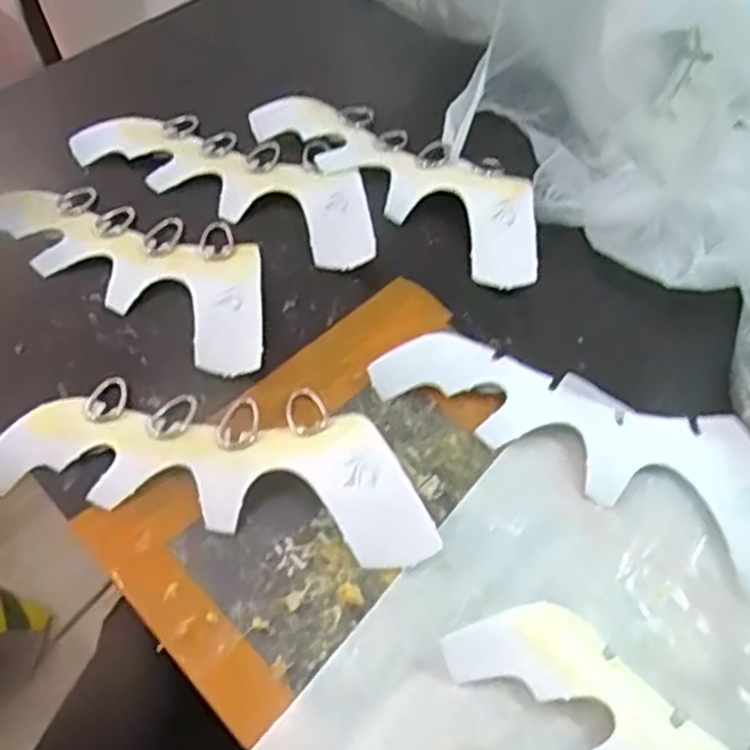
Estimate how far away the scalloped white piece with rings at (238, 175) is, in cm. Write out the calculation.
Edges: (69, 138), (376, 240)
True size ≈ 20.6 cm
Size in pixels = √((376 - 69)² + (240 - 138)²) = 324 px
Focal length ≈ 770 px
Distance = focal length × true size / size in pixels = 770 × 20.6 / 324 = 49.0 cm
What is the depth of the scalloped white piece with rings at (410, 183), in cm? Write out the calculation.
Edges: (251, 132), (537, 243)
True size ≈ 19.2 cm
Size in pixels = √((537 - 251)² + (243 - 132)²) = 307 px
Distance = focal length × true size / size in pixels = 770 × 19.2 / 307 = 48.2 cm
